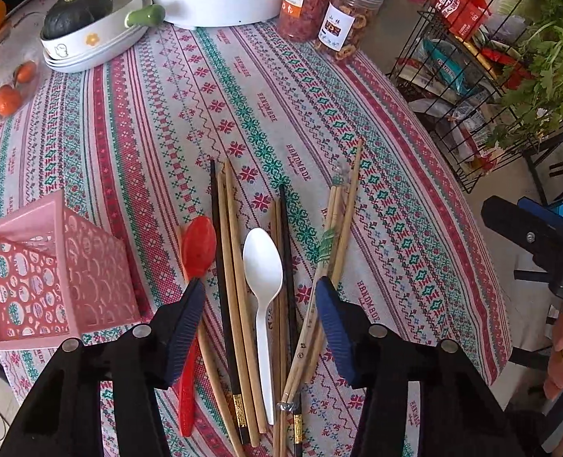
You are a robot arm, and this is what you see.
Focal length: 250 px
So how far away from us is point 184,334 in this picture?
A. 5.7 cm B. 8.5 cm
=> B.
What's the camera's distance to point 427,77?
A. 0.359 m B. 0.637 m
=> A.
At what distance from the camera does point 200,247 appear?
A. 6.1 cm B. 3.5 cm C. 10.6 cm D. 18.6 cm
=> D.
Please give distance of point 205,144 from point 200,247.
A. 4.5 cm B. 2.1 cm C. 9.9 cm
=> C.
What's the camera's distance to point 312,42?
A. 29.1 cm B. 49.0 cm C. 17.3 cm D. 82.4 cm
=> A.
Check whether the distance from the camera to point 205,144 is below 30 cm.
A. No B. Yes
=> B.
